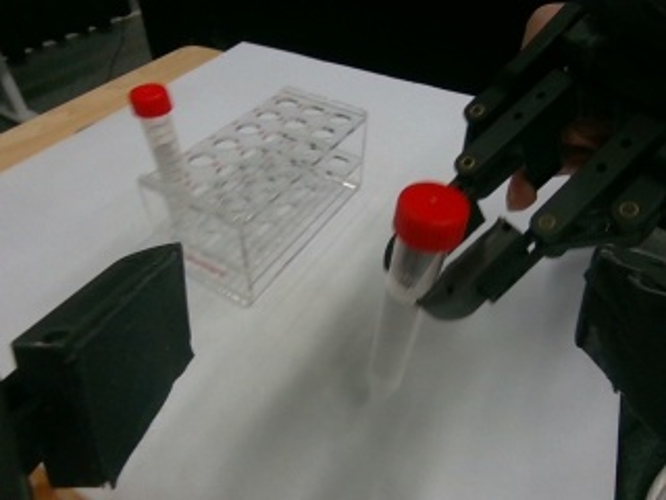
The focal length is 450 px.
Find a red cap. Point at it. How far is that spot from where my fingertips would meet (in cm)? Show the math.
Where the fingertips would meet: at (379, 280), depth ≈ 11.4 cm
Red cap: at (431, 215), depth ≈ 12.6 cm
Forward = object depth - fingertip depth = 12.6 - 11.4 = 1.2 cm
Right of the fingertips ≈ 1.6 cm
Down from the fingertips ≈ -1.7 cm
Total distance = sqrt(forward^2 + right^2 + down^2) = sqrt(1.2^2 + 1.6^2 + (-1.7)^2) = 2.6 cm
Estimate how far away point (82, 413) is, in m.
0.06
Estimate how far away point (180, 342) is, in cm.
8.9
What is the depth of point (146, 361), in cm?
7.8
